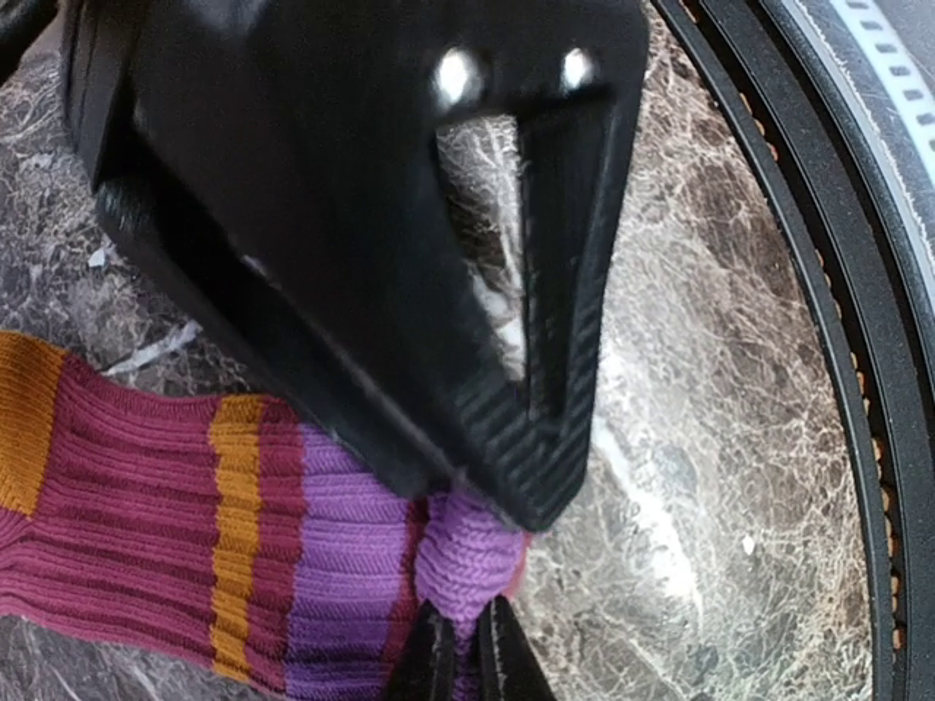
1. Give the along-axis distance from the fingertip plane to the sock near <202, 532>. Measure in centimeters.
1.1 cm
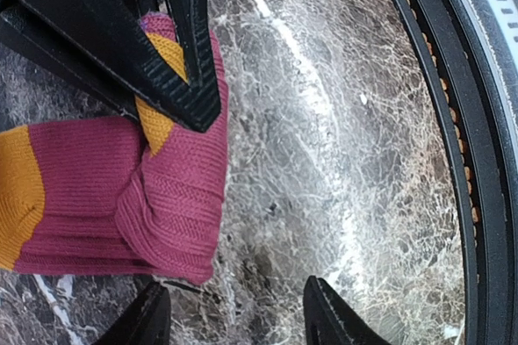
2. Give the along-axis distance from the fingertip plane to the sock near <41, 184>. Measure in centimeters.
3.5 cm
